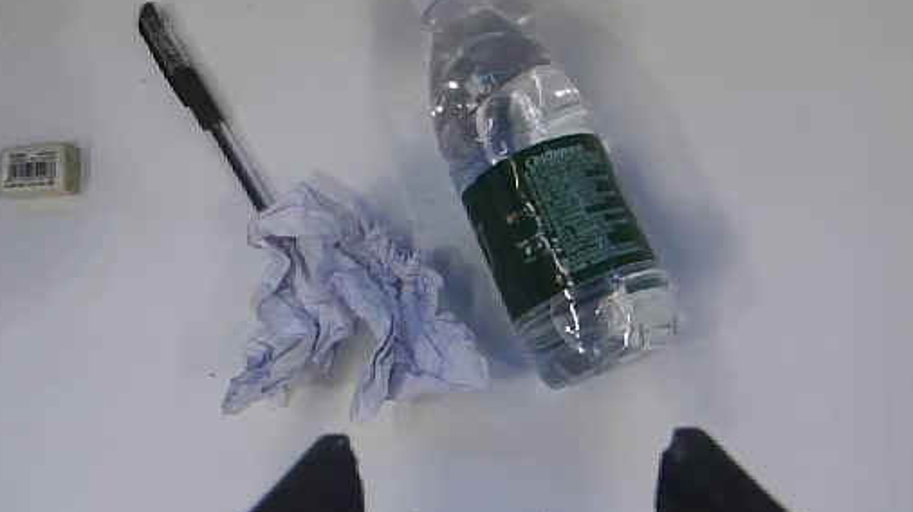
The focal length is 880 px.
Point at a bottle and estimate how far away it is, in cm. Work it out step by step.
Location: (585, 289)
Endpoints: (458, 190), (594, 130)
Span in pixels = √((594 - 458)² + (190 - 130)²) = 149 px
Real span ≈ 5.6 cm
Depth = focal length · real span / span in pixels = 880 · 5.6 / 149 = 33.1 cm
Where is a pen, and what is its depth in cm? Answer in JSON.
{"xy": [168, 53], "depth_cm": 40.3}
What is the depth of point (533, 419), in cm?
36.3
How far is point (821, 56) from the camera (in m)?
0.372
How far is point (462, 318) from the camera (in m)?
0.374
